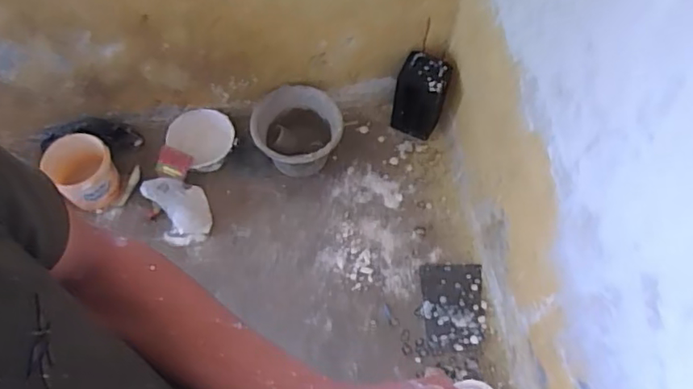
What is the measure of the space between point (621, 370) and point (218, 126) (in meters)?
1.241

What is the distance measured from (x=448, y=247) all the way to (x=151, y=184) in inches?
33.72

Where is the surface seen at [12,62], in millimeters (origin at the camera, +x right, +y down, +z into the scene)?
(-833, -330, 1389)

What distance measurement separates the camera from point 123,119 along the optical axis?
1637mm

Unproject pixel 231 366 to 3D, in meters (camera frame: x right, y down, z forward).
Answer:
(-0.090, 0.136, 0.444)

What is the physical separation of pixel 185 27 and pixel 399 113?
2.148 ft

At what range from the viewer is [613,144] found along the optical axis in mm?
848

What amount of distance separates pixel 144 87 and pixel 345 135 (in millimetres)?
600

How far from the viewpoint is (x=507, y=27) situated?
1196 mm

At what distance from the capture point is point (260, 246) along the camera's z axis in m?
1.573

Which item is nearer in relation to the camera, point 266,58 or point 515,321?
point 515,321

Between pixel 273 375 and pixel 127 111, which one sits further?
pixel 127 111

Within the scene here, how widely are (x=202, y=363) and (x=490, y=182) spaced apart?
1.111 metres

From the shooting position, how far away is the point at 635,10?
0.800 metres

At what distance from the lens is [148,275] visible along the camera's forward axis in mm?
446

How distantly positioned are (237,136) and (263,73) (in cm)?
23.2

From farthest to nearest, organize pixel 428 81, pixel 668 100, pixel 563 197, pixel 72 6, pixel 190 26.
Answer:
pixel 428 81 > pixel 190 26 > pixel 72 6 > pixel 563 197 > pixel 668 100

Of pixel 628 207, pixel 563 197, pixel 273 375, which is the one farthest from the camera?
pixel 563 197

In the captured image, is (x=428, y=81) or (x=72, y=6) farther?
(x=428, y=81)

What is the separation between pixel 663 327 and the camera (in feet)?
2.652

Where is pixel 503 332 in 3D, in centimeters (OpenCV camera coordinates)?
(41.0, 36.1, 147.1)

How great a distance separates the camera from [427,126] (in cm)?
167.7

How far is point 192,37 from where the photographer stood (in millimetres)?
1413
